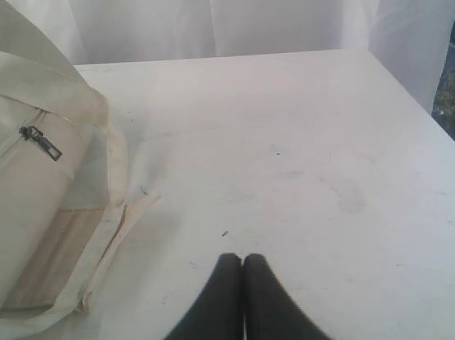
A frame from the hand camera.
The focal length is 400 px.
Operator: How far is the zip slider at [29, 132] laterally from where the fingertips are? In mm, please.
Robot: Something like 148 millimetres left.
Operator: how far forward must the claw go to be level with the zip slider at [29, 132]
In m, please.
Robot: About 0.19 metres, forward only.
